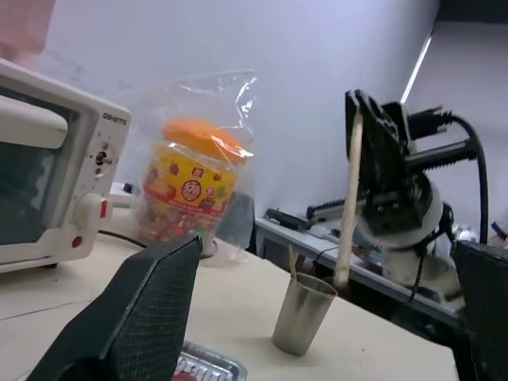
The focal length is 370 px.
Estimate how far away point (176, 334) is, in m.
0.085
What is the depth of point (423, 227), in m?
0.291
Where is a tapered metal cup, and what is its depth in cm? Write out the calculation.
Position in the image: (303, 314)
Opposite edges: (281, 349), (318, 278)
Span in the image = sqrt((318 - 281)^2 + (349 - 278)^2) = 80 px
Actual span ≈ 9.7 cm
Depth = focal length * actual span / span in the image = 370 * 9.7 / 80 = 44.9 cm
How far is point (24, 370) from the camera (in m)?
0.253
